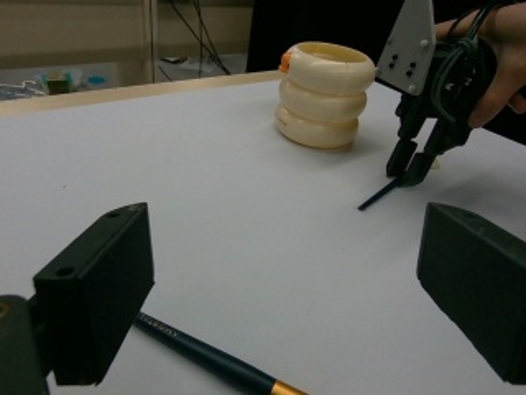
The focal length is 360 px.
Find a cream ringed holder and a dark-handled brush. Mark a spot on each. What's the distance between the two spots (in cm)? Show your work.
Cream ringed holder: at (326, 94), depth ≈ 37.2 cm
Dark-handled brush: at (378, 196), depth ≈ 34.9 cm
Offset across the image ≈ 11.7 cm
Depth offset = 37.2 − 34.9 = 2.3 cm
Total distance = √(offset across the image² + depth offset²) = √(11.7² + 2.3²) = 11.9 cm
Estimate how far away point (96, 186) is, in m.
0.31
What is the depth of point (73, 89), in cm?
202.7
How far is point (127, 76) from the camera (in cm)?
193.6
